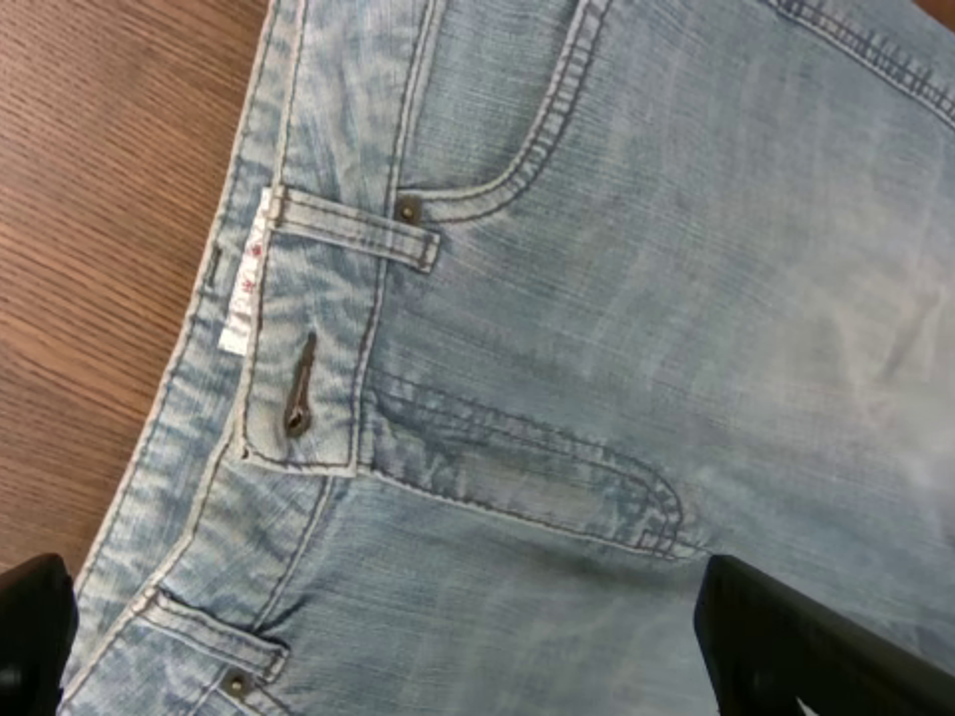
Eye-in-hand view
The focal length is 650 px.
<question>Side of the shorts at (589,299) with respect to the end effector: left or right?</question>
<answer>Right, judging by the image.</answer>
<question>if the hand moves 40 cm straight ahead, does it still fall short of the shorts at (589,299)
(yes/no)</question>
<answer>no</answer>
